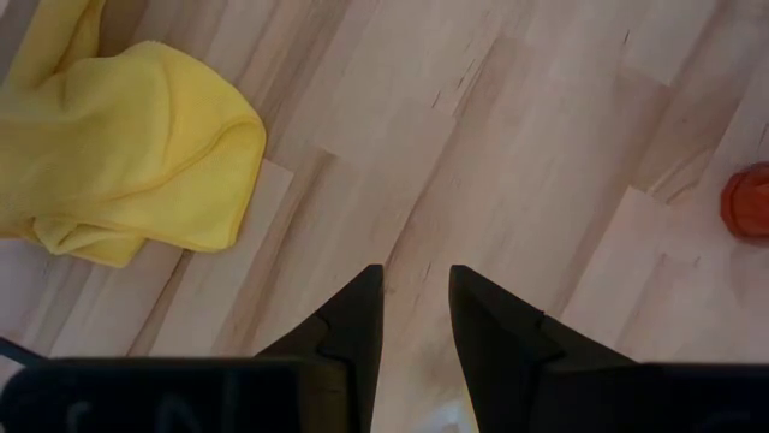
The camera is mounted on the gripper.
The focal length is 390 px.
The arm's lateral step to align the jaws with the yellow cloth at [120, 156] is 0.200 metres left.
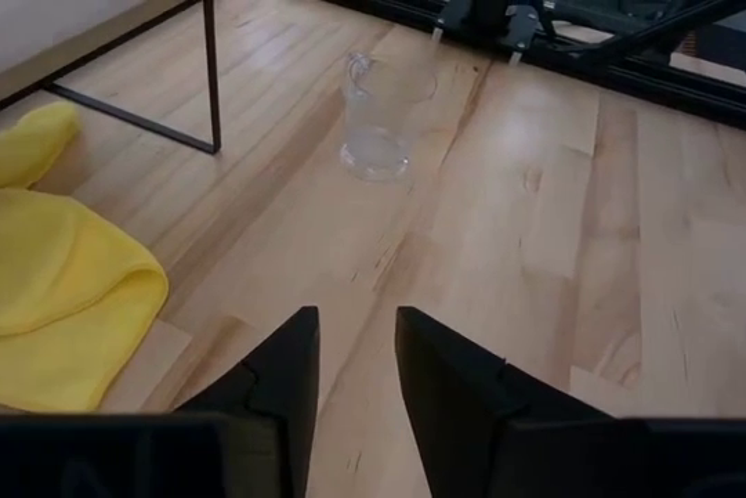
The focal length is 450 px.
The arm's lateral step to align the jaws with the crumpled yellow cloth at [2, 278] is 0.204 metres left.
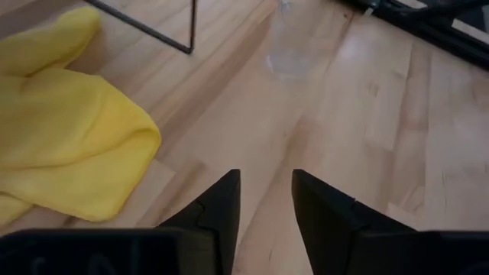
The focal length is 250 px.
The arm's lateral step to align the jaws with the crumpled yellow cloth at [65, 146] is 0.178 metres left.
